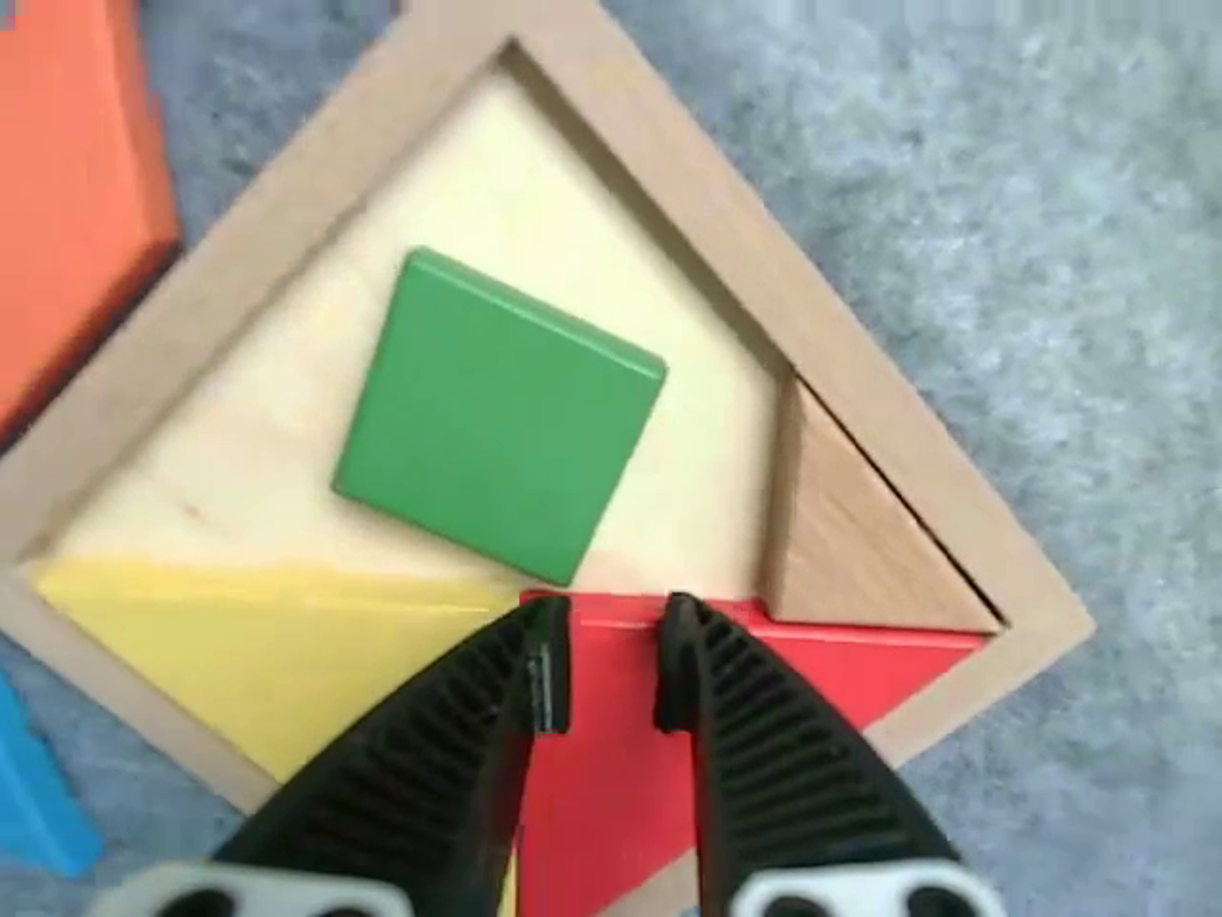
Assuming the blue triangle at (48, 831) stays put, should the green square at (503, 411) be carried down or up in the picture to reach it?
down

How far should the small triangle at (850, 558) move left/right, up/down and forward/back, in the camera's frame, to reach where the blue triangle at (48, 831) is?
left 12.3 cm; down 4.5 cm; forward 1.6 cm

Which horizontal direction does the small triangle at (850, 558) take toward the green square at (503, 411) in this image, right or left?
left

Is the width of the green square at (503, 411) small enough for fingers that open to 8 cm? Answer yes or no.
yes

